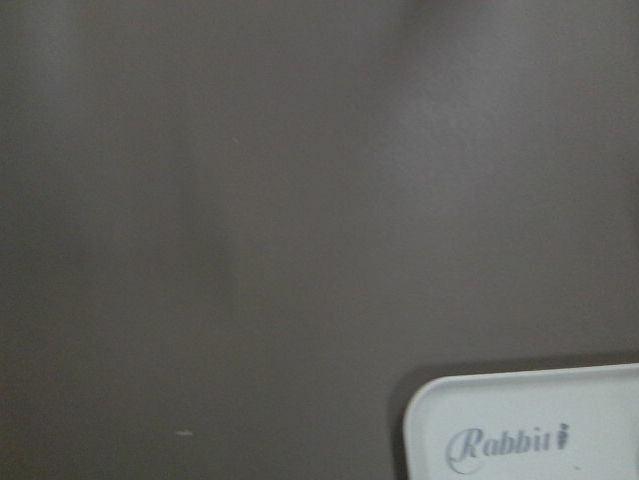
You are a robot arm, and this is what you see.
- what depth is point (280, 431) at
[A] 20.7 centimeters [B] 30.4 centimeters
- B
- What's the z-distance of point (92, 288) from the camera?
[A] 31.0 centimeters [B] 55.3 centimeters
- A
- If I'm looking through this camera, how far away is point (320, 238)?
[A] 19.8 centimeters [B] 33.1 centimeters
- B
